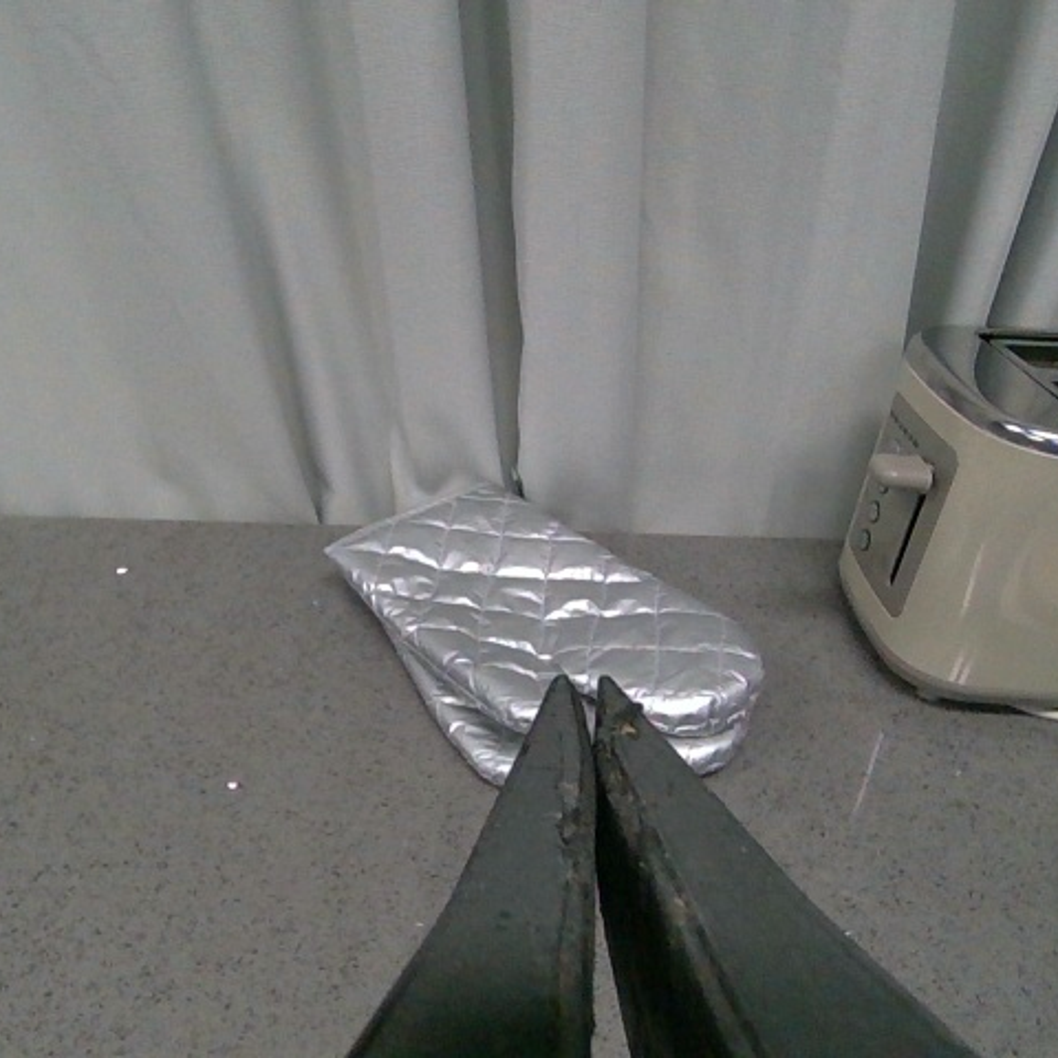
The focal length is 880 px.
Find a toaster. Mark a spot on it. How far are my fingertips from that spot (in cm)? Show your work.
Where the fingertips would meet: at (575, 702), depth ≈ 10.2 cm
Toaster: at (1019, 549), depth ≈ 45.1 cm
Ahead = object depth − fingertip depth = 45.1 − 10.2 = 34.9 cm
Right of the fingertips ≈ 26.5 cm
Down from the fingertips ≈ -1.5 cm
Total distance = √(ahead² + right² + down²) = √(34.9² + 26.5² + (-1.5)²) = 43.8 cm
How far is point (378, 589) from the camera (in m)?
0.551
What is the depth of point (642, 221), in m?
0.556
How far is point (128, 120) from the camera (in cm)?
52.4
